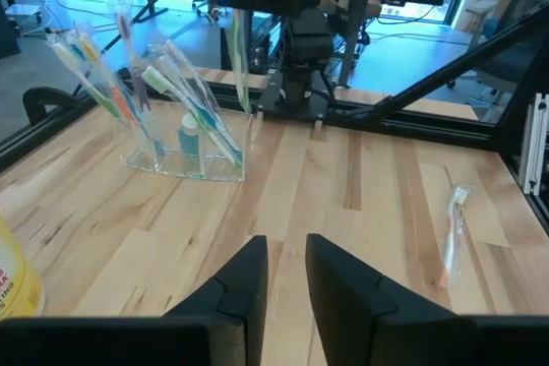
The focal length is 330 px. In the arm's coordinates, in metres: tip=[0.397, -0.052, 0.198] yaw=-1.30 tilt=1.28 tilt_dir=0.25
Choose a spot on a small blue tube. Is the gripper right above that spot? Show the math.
Small blue tube: pixel (190, 138)
Going straight down, the gripper lands: below the image
Offset right in the image ~ -0.094 m
Offset up in the image ~ 0.309 m
Image right, in the arm's axes = (cos(yaw), sin(yaw)) = (cos(-1.30), sin(-1.30)) = (0.267, -0.964)
Image up, in the arm's axes = (-sin(yaw), cos(yaw)) = (0.964, 0.267)
Move = offset right * image right + offset up * image up = -0.094 * (0.267, -0.964) + 0.309 * (0.964, 0.267) = (0.273, 0.173) m
Goal = tip + move = (0.397, -0.052) + (0.273, 0.173) = (0.670, 0.121) m
Distance to move = sqrt(0.273**2 + 0.173**2) = 0.323 m
Lined up (within 0.02 m)? 0.323 >= 0.02, so no
